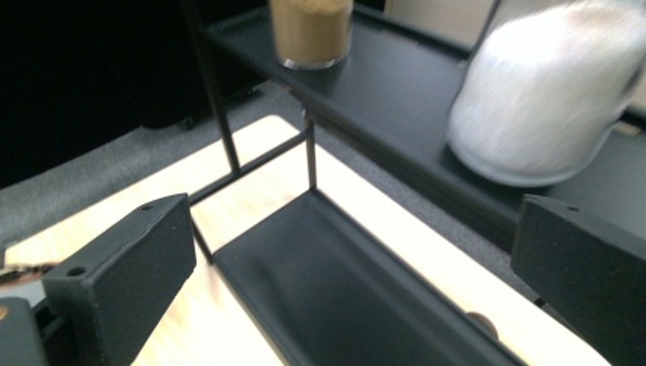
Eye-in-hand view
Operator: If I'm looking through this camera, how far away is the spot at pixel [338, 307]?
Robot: 40.8 cm from the camera.
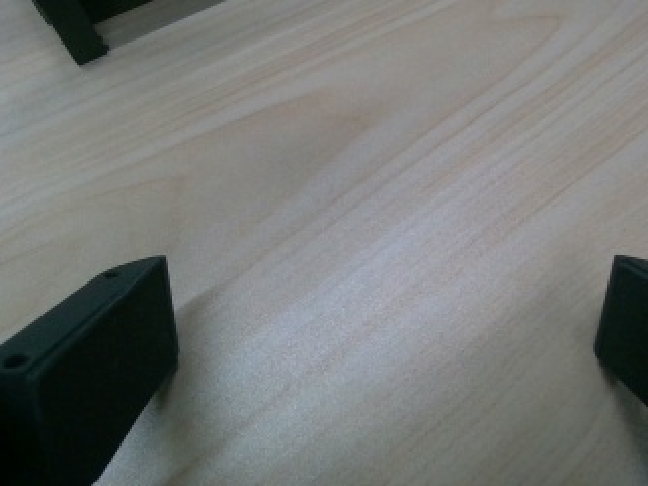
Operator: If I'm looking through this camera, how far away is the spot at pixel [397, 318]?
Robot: 13.7 cm from the camera.
